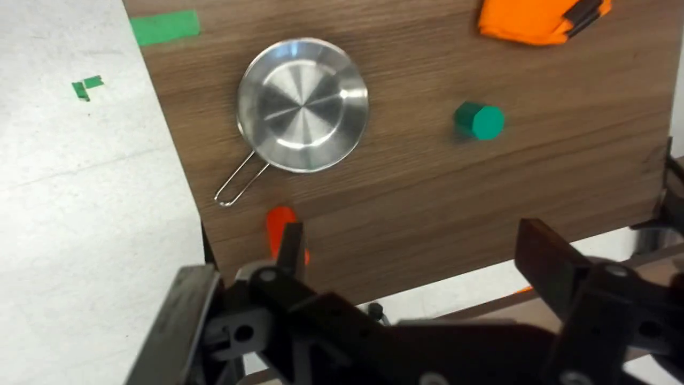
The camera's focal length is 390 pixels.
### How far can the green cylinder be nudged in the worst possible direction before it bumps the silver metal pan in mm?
109

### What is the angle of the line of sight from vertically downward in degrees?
24

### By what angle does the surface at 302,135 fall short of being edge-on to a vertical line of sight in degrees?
88

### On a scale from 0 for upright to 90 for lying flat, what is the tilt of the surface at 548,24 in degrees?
87

